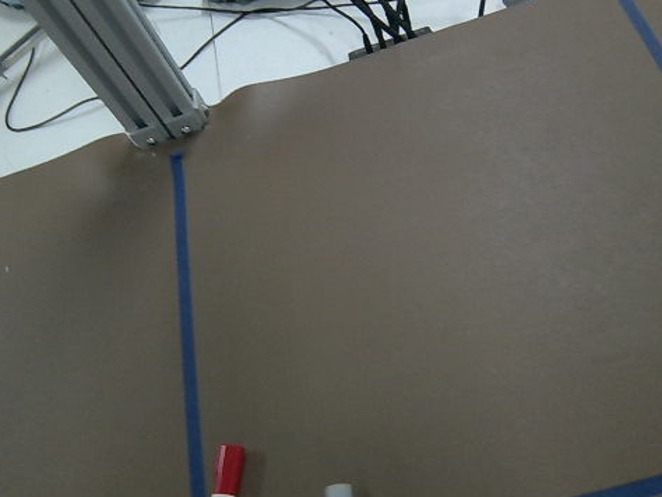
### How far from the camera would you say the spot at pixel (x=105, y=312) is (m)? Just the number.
0.515

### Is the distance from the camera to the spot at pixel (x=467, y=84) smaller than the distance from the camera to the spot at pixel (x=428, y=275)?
no

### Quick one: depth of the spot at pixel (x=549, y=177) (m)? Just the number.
0.464

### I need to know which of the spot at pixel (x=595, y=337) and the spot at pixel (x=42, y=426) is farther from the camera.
spot at pixel (x=42, y=426)

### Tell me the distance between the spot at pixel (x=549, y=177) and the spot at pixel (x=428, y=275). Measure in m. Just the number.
0.115

